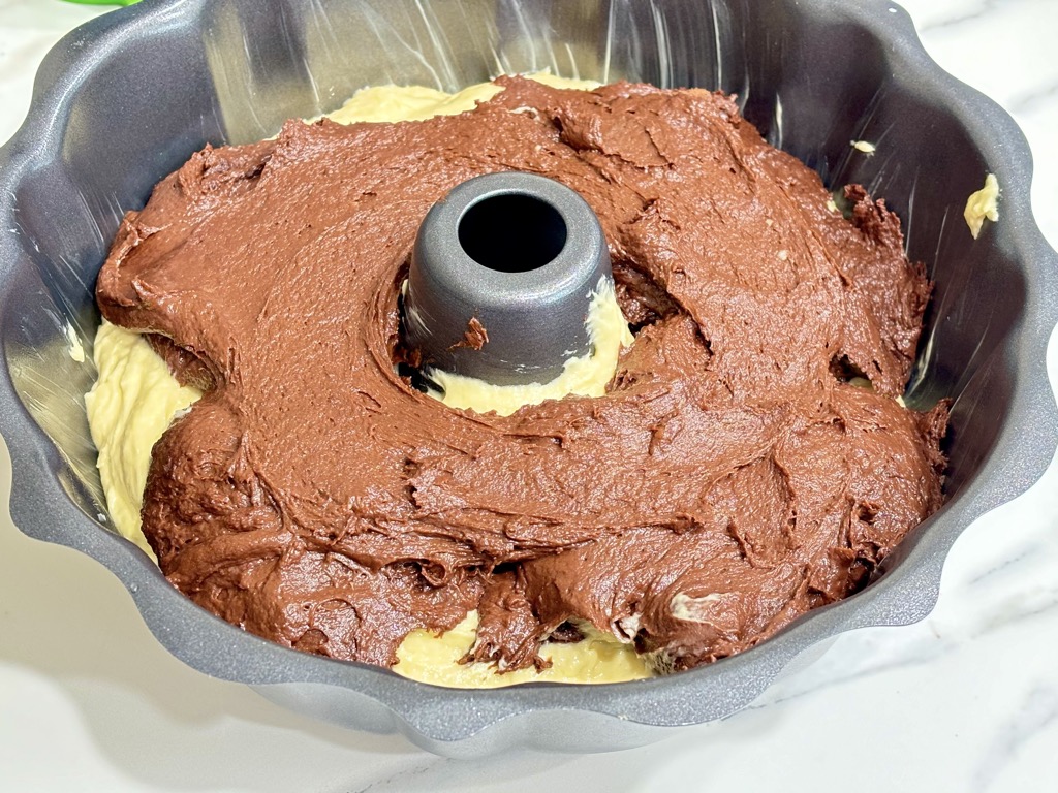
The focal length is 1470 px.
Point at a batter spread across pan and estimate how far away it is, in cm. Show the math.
Position in the image: (535, 484)
Edges: (103, 313), (941, 408)
Size in pixels = √((941 − 103)² + (408 − 313)²) = 843 px
Actual size ≈ 19.2 cm
Depth = focal length × actual size / size in pixels = 1470 × 19.2 / 843 = 33.5 cm
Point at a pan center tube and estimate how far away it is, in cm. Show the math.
Position in the image: (512, 296)
Edges: (499, 173), (523, 404)
Size in pixels = √((523 − 499)² + (404 − 173)²) = 232 px
Actual size ≈ 5.3 cm
Depth = focal length × actual size / size in pixels = 1470 × 5.3 / 232 = 33.6 cm
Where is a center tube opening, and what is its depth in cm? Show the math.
Position in the image: (512, 232)
Edges: (458, 231), (566, 233)
Size in pixels = √((566 − 458)² + (233 − 231)²) = 108 px
Actual size ≈ 2.5 cm
Depth = focal length × actual size / size in pixels = 1470 × 2.5 / 108 = 34.0 cm
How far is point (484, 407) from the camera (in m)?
0.342
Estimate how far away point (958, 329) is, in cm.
36.0
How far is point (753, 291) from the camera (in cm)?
35.2
